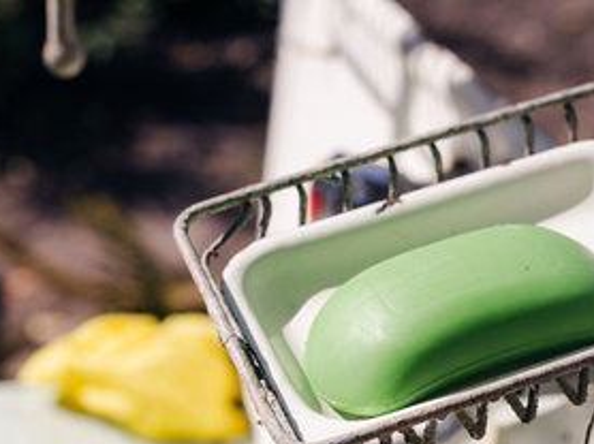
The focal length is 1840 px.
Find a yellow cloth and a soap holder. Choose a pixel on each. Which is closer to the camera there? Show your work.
Yellow cloth: at (146, 376), depth ≈ 84.4 cm
Soap holder: at (496, 195), depth ≈ 51.2 cm
Depths: 51.2 < 84.4
Answer: soap holder
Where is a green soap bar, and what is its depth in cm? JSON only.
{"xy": [460, 314], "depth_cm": 44.9}
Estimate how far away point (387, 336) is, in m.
0.450
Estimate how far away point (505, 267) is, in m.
0.457
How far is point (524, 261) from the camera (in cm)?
45.9
